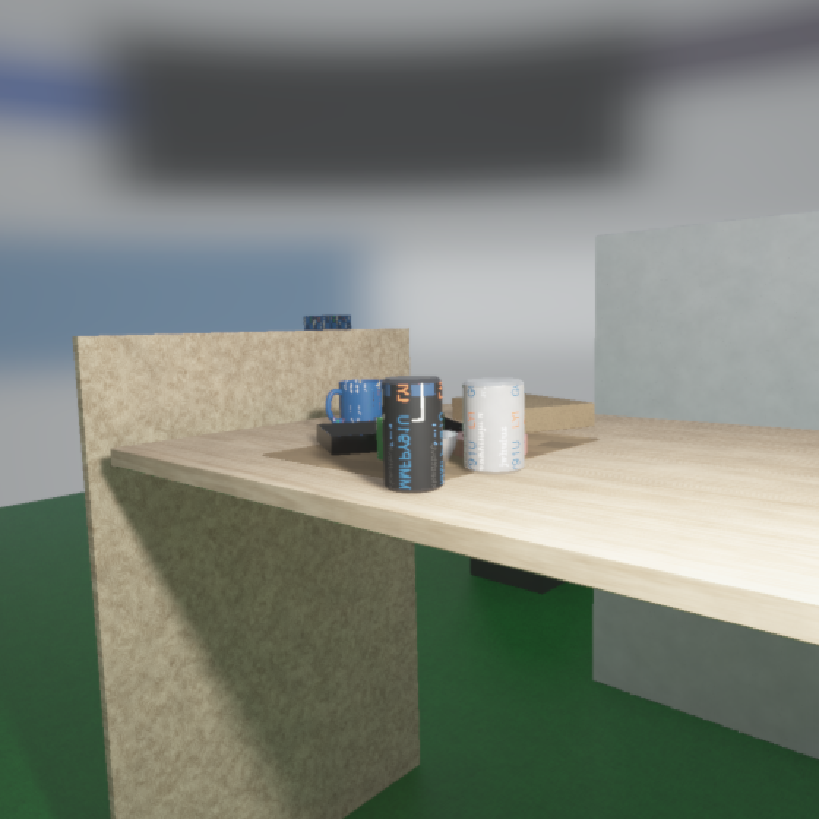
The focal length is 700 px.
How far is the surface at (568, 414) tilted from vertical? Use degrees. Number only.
0

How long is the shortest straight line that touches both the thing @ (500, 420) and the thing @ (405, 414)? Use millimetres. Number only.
64

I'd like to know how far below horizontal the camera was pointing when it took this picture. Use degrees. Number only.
7

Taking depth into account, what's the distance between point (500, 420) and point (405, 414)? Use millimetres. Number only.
141

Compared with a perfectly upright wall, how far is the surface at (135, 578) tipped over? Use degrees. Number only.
0

